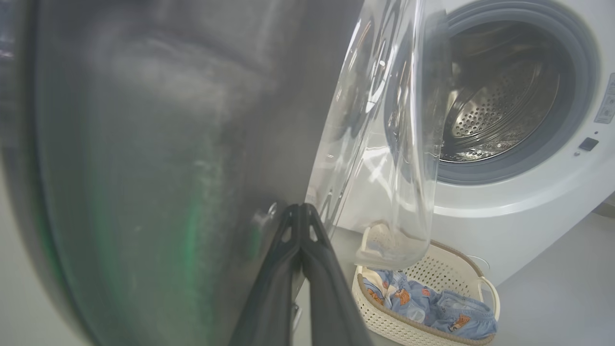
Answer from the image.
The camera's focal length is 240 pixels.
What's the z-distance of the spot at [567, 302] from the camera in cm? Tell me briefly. Roughly 67.4 centimetres.
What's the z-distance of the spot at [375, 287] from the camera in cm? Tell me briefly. Roughly 52.9 centimetres.
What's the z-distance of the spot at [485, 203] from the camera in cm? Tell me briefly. Roughly 51.3 centimetres.
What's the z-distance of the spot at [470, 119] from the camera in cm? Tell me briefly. Roughly 46.3 centimetres.
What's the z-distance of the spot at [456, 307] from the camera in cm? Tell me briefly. Roughly 48.0 centimetres.
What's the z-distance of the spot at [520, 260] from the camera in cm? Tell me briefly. Roughly 54.0 centimetres.
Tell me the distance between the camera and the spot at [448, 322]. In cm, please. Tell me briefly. Roughly 47.0 centimetres.
